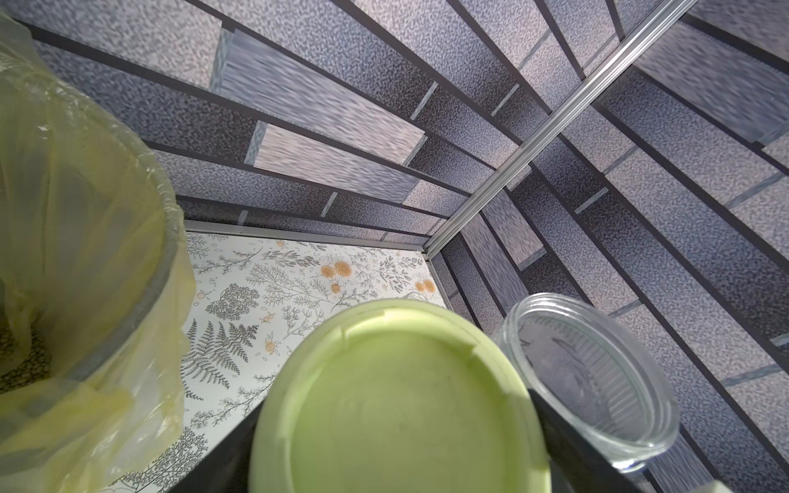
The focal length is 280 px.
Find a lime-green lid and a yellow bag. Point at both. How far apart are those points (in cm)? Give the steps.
Lime-green lid: pixel (397, 406), depth ≈ 8.5 cm
Yellow bag: pixel (85, 214), depth ≈ 21.0 cm
Offset across the image ≈ 24.7 cm
Depth offset = 21.0 − 8.5 = 12.5 cm
Distance = √(offset across the image² + depth offset²) = √(24.7² + 12.5²) = 27.7 cm
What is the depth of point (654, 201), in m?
0.528
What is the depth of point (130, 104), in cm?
33.5
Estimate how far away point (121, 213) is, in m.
0.196
